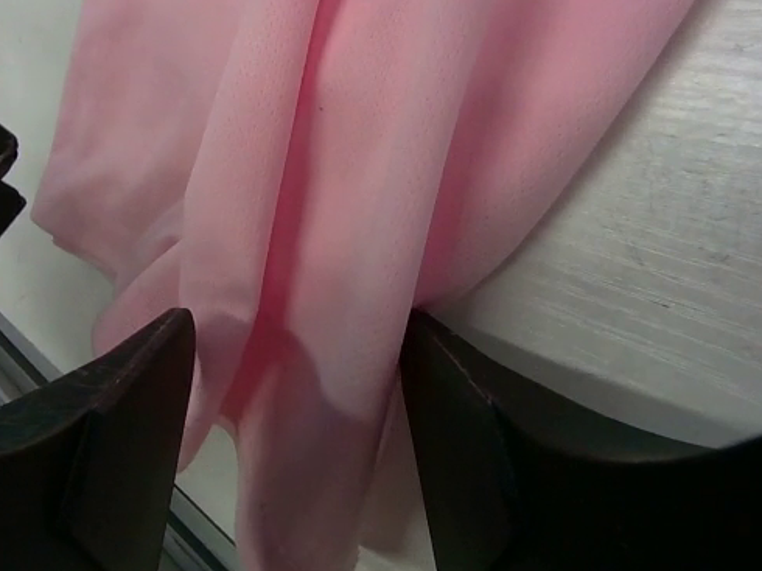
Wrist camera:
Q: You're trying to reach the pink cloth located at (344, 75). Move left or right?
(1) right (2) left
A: 1
